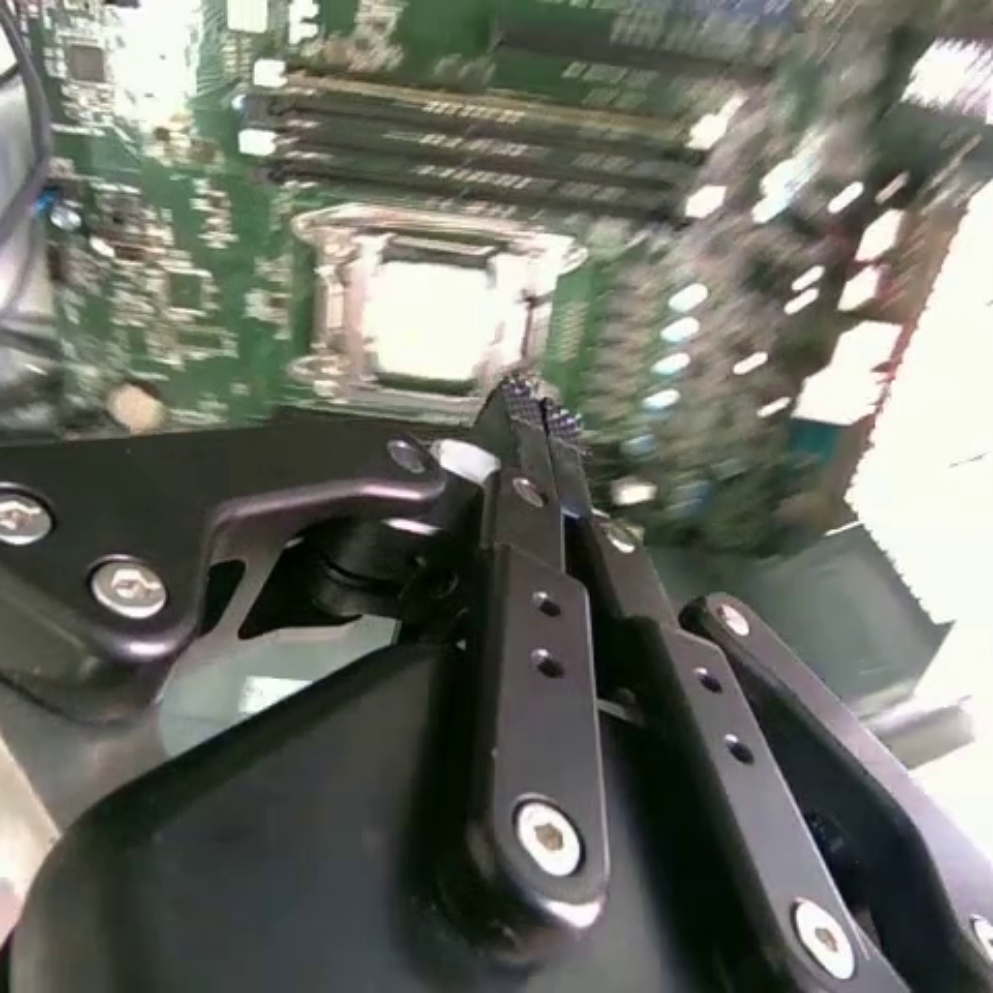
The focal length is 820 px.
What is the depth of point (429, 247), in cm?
29.0
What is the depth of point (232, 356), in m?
0.32
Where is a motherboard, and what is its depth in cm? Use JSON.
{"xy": [371, 207], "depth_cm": 28.8}
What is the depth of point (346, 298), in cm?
30.1
